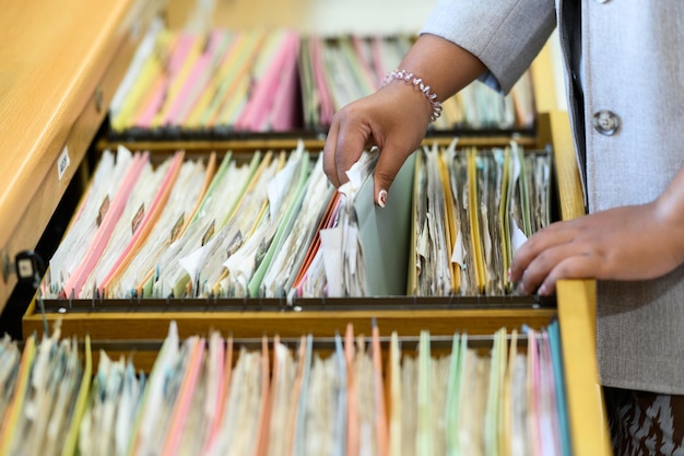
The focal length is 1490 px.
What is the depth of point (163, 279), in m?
1.53
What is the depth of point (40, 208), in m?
1.61
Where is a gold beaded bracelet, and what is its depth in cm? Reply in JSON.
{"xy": [417, 85], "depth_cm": 170.2}
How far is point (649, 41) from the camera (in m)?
1.52
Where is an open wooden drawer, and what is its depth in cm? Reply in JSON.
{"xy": [377, 310], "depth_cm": 147.8}
